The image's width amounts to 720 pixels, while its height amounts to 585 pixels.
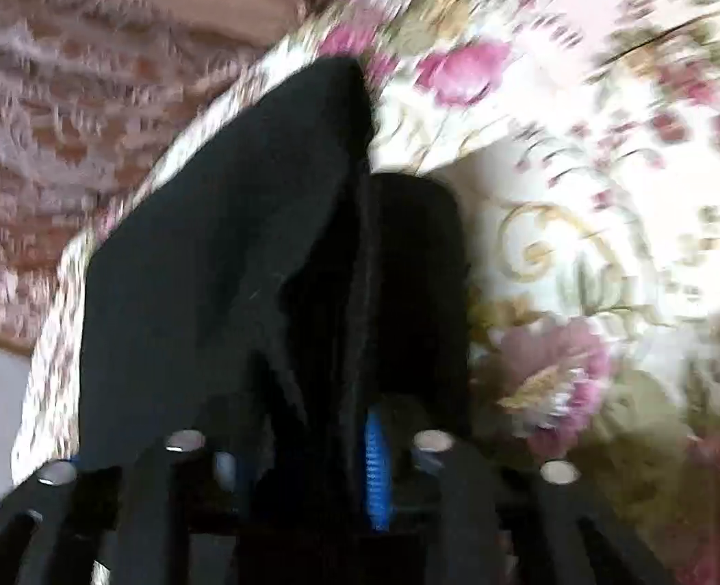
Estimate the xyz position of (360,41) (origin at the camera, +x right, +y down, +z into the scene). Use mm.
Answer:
(5, -192, 282)

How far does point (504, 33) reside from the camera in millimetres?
198

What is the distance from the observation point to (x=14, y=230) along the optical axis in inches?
24.72

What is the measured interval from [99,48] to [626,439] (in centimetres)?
54.1

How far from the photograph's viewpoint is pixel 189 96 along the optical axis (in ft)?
1.60

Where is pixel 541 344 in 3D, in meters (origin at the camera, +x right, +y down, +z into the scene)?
(0.067, 0.020, 0.144)

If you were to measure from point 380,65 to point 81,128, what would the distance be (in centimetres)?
46.1

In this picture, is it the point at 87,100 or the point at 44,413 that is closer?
the point at 87,100

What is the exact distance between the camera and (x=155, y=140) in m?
0.54

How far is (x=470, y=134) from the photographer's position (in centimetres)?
19.6

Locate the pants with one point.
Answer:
(236, 239)

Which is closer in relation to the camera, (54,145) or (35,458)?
(54,145)

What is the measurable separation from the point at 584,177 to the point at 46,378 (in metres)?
0.92

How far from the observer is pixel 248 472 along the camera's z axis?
2.95 inches

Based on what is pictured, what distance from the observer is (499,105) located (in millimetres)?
189

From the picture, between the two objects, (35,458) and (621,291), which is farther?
(35,458)

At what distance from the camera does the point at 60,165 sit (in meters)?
0.50

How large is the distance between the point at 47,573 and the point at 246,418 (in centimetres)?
5.6
